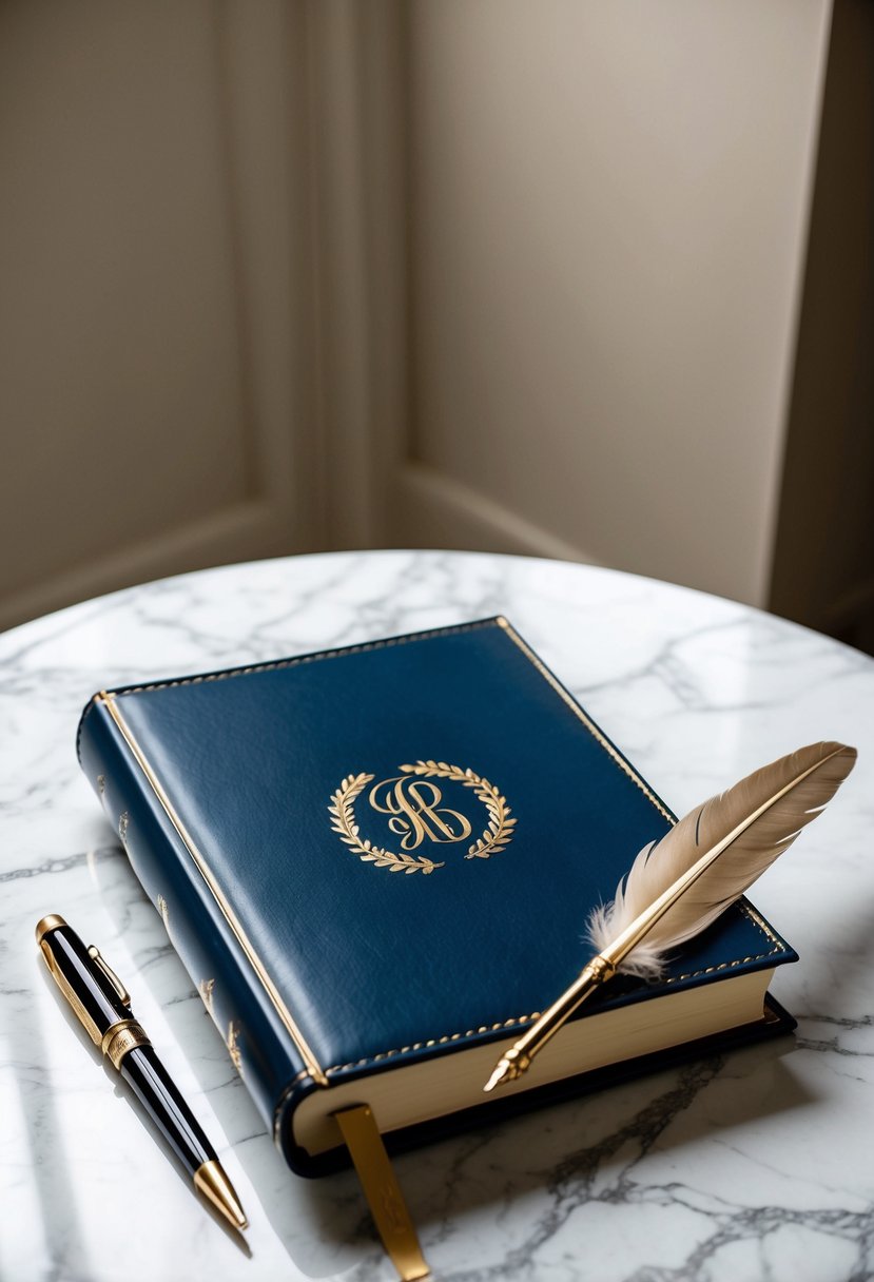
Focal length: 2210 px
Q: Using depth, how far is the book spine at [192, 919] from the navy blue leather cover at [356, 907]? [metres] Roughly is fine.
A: 0.05
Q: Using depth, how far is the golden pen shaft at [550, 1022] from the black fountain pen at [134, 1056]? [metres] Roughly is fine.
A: 0.12
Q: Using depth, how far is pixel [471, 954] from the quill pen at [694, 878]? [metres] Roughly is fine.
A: 0.07
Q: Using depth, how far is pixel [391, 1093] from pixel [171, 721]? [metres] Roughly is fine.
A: 0.18
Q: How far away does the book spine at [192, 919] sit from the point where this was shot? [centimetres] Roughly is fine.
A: 67
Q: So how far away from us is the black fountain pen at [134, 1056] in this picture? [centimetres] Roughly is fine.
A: 65
